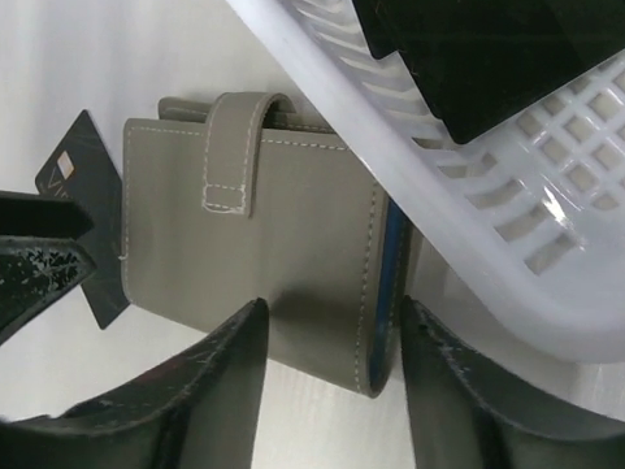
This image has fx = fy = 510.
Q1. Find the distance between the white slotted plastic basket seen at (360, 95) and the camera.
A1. about 11.2 centimeters

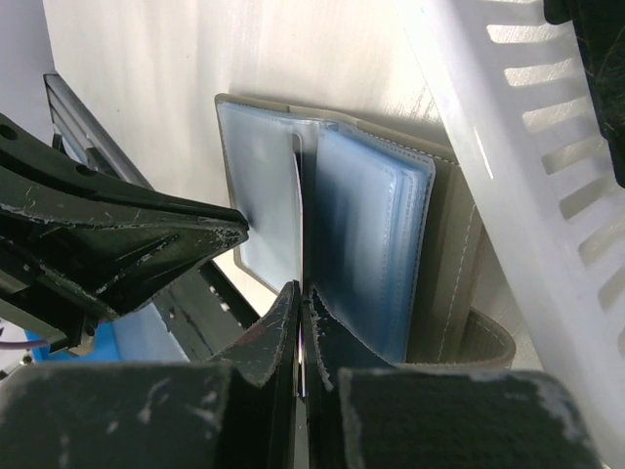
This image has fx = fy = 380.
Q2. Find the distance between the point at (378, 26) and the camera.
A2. about 12.6 centimeters

